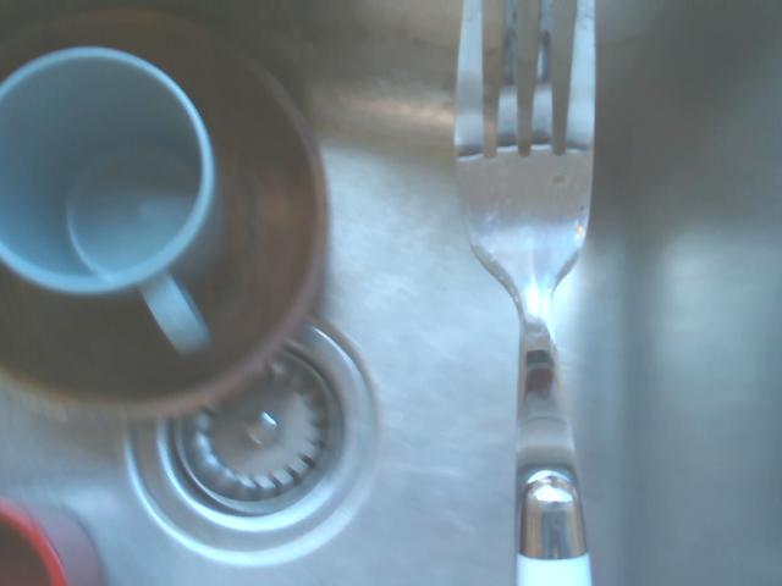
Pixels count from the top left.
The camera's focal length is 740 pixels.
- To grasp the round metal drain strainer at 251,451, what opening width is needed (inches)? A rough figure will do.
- 3 in.
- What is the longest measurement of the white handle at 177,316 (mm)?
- 33 mm.
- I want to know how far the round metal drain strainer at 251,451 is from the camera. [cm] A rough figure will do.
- 36 cm.
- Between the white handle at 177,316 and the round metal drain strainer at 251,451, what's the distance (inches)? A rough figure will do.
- 4 in.
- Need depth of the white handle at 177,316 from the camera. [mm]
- 279 mm.
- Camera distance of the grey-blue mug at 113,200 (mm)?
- 346 mm.
